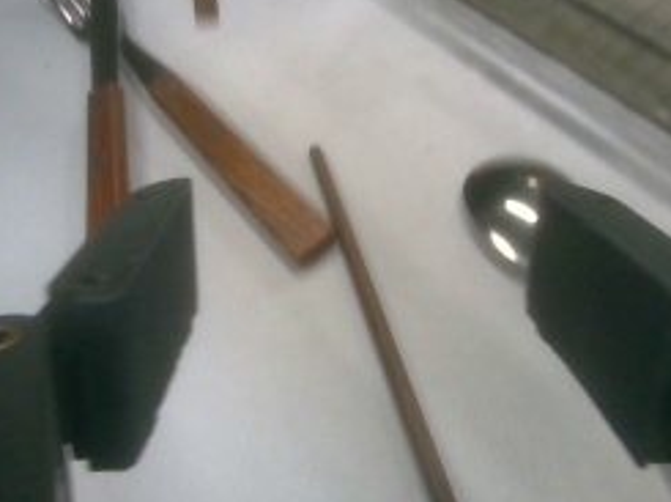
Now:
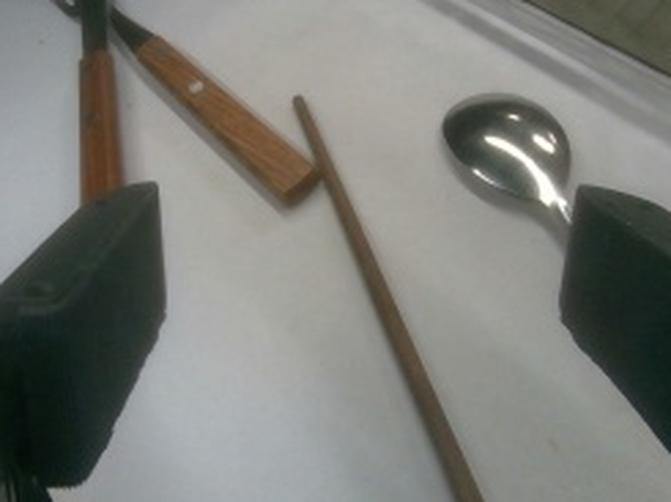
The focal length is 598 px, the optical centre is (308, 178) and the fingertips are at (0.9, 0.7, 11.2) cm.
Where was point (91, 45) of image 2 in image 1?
[101, 77]
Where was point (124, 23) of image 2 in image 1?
[137, 54]
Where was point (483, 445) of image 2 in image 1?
out of view
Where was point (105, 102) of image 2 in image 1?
[114, 141]
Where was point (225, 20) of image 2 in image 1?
[240, 54]
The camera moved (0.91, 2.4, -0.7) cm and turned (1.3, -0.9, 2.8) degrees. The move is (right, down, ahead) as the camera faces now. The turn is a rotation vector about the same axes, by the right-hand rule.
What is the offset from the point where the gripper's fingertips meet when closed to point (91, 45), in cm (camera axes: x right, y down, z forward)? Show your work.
Same point in image 1: (101, 77)
Lens distortion: small
Without the rotation = (101, 77) rotated by (-1.3, 0.9, -2.8) degrees = (108, 101)
Shift in y = 101 - 45 = 56 px
Pixels from centre = 101 - 178 = -77 px
Depth = (focal length × move down - pixels from centre × move ahead) / shift = (598 × 2.4 - (-77) × (-0.7)) / 56 = (1435.2 - 53.9) / 56 = 1381.3 / 56 = 24.7 cm
Right of the camera = (x - centre x) × depth / focal length = (91 - 308) × 24.7 / 598 = -9.0 cm
Down from the camera = (y - centre y) × depth / focal length = (45 - 178) × 24.7 / 598 = -5.5 cm
Offset = (right, down, depth) - fingertips = (-9.0, -5.5, 24.7) - (0.9, 0.7, 11.2) = (-9.9, -6.2, 13.5) cm
Between the fingers? no
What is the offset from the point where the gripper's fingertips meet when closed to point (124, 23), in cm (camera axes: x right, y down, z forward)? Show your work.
Same point in image 1: (137, 54)
Lens distortion: small
Without the rotation = (137, 54) rotated by (-1.3, 0.9, -2.8) degrees = (142, 77)
Shift in y = 77 - 23 = 54 px
Pixels from centre = 77 - 178 = -101 px
Depth = (focal length × move down - pixels from centre × move ahead) / shift = (598 × 2.4 - (-101) × (-0.7)) / 54 = (1435.2 - 70.7) / 54 = 1364.5 / 54 = 25.3 cm
Right of the camera = (x - centre x) × depth / focal length = (124 - 308) × 25.3 / 598 = -7.8 cm
Down from the camera = (y - centre y) × depth / focal length = (23 - 178) × 25.3 / 598 = -6.6 cm
Offset = (right, down, depth) - fingertips = (-7.8, -6.6, 25.3) - (0.9, 0.7, 11.2) = (-8.7, -7.3, 14.1) cm
Between the fingers? no
